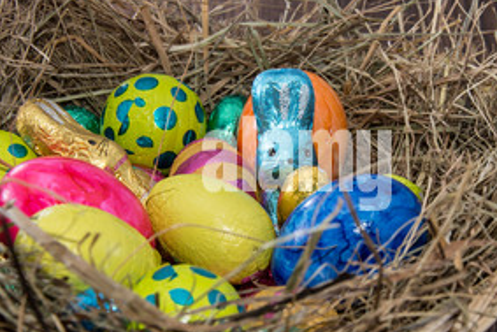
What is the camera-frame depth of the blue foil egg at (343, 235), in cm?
48.4
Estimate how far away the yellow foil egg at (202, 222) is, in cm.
49.4
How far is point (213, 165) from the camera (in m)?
0.54
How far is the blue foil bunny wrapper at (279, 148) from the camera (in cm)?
53.6
